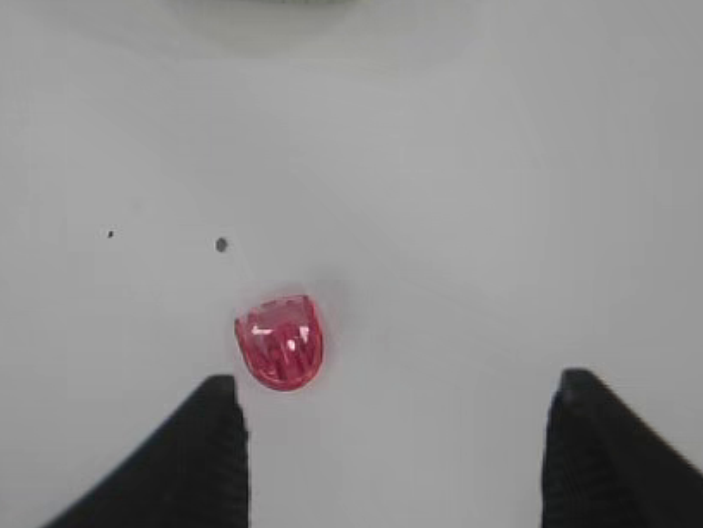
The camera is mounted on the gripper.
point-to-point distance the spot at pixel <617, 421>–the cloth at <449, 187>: no cloth visible
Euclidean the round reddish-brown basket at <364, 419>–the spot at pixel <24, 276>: no round reddish-brown basket visible
